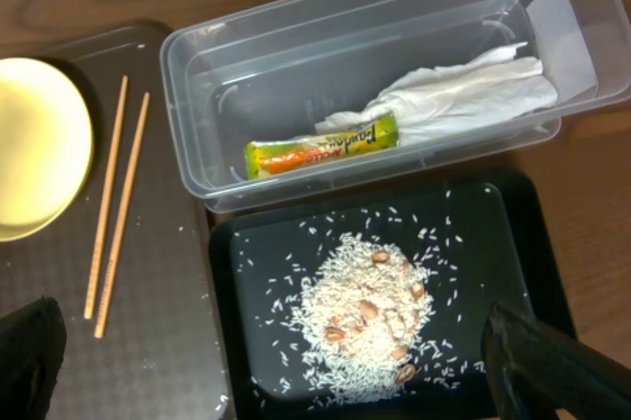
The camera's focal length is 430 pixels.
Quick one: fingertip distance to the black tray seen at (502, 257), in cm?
33.5 cm
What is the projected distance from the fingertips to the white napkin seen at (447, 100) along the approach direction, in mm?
289 mm
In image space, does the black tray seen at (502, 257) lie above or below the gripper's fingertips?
above
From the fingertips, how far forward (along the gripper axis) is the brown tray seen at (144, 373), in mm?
208 mm
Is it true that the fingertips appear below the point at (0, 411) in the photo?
no
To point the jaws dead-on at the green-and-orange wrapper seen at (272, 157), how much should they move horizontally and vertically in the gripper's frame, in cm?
right: 0.3 cm, then down: 6.3 cm
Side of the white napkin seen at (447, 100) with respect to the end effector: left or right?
right
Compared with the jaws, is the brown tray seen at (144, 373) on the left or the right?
left
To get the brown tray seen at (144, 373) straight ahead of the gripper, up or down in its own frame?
down
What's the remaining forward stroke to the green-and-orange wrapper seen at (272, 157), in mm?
275 mm
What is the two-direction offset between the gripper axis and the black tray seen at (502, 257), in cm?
right: 19.9 cm, then down: 13.7 cm
